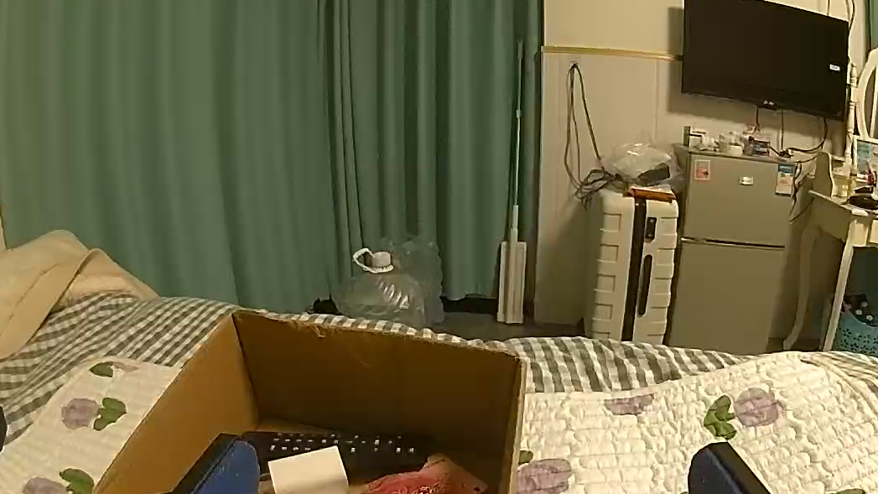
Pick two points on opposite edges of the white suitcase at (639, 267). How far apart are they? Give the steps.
True size ~ 29.8 cm
Edges: (588, 263), (673, 271)
Size in the image = sqrt((673 - 588)**2 + (271 - 263)**2) = 85 px
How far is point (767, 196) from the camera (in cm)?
155.2
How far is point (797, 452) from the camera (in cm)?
33.5
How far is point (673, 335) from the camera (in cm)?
175.1
